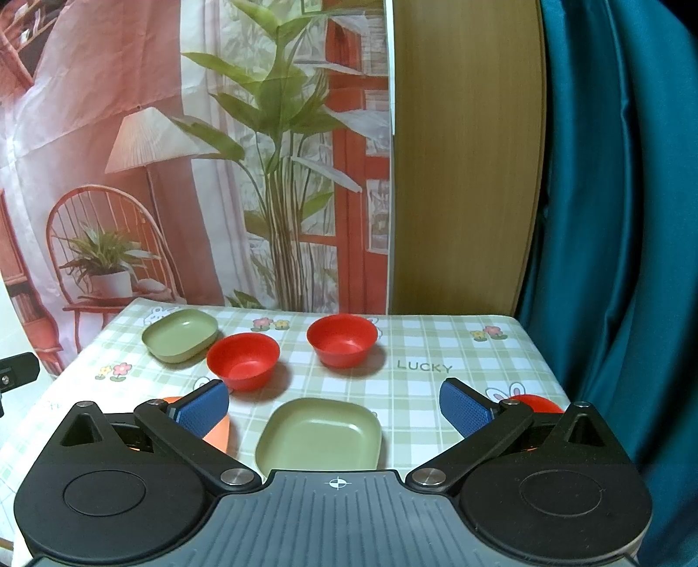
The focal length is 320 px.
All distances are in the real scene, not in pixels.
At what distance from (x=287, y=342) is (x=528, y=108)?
0.676m

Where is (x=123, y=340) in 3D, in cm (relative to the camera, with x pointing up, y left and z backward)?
(-7.5, 46.6, -61.7)

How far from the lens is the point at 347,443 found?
40.7 centimetres

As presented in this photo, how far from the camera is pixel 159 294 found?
79.4cm

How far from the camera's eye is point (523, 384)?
484 millimetres

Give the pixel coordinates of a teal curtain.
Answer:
(611, 218)

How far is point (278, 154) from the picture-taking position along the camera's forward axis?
572 mm

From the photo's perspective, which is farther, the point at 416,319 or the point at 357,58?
the point at 416,319

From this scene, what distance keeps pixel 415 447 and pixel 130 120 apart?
0.794 meters

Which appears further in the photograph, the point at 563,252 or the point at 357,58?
the point at 563,252

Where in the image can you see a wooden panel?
(467, 153)

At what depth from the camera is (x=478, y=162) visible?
564mm

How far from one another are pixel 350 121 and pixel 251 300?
47.0 cm

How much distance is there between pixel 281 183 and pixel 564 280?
0.593m

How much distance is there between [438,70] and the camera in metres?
0.480

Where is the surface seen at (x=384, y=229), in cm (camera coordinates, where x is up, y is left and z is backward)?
(15.5, -9.9, -64.2)

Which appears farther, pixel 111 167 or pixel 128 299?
pixel 128 299

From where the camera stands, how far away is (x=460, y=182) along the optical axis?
597 mm

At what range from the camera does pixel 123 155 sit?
1.798 ft
